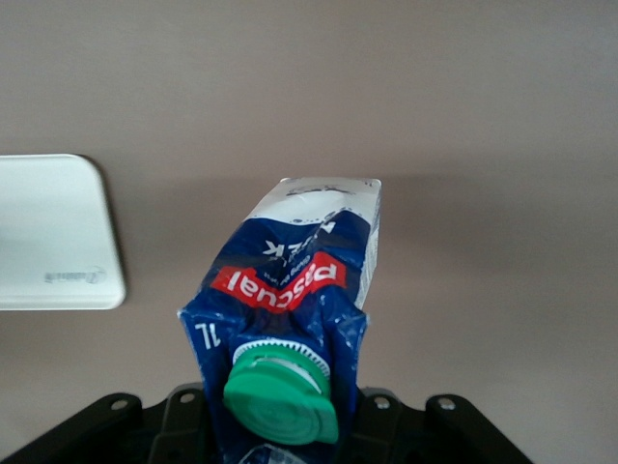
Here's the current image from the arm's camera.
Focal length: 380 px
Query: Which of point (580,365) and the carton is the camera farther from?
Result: point (580,365)
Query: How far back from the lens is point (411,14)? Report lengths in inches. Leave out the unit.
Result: 15.9
